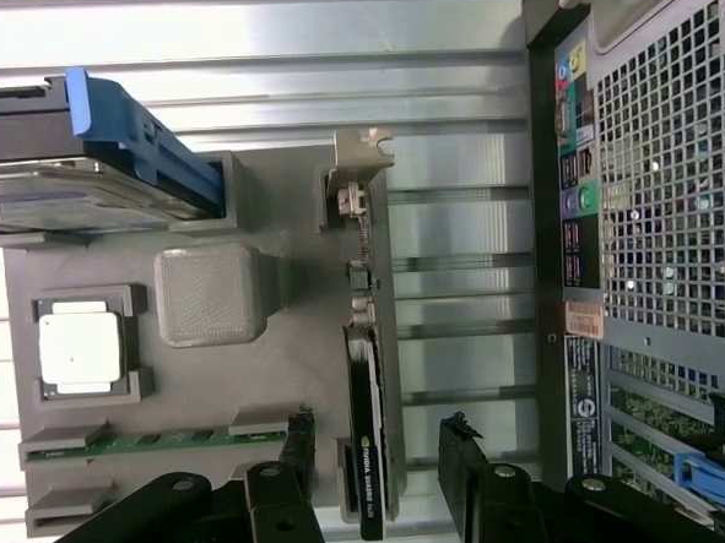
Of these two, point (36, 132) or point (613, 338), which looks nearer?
point (36, 132)

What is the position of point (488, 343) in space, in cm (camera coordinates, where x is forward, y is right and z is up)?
(28.8, 7.5, -4.3)

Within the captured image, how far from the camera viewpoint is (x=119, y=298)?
0.258 metres

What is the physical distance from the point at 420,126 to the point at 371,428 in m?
0.175

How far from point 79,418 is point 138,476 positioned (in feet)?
0.153

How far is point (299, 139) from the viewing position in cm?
28.3

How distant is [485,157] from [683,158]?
12.3cm

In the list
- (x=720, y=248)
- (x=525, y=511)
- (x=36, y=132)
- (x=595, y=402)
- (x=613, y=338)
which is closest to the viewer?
(x=525, y=511)

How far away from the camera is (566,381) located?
0.894ft

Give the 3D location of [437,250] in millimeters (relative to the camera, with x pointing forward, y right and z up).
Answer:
(287, 44, 12)

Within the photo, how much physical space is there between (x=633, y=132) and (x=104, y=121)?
197 mm

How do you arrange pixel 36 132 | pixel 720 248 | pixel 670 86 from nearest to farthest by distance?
pixel 36 132 < pixel 720 248 < pixel 670 86

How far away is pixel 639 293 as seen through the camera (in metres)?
0.203

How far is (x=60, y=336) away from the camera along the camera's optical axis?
0.253m

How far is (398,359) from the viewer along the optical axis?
11.06 inches

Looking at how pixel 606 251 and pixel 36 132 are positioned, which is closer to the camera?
pixel 36 132

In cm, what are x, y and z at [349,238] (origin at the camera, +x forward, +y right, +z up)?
(27.8, -0.8, 1.9)

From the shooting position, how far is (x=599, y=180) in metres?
0.231

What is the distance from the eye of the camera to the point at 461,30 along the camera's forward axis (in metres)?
0.285

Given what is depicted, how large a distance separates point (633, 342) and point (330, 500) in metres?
0.185

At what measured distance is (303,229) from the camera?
277 mm

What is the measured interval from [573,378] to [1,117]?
0.278 metres

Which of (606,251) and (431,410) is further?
(431,410)
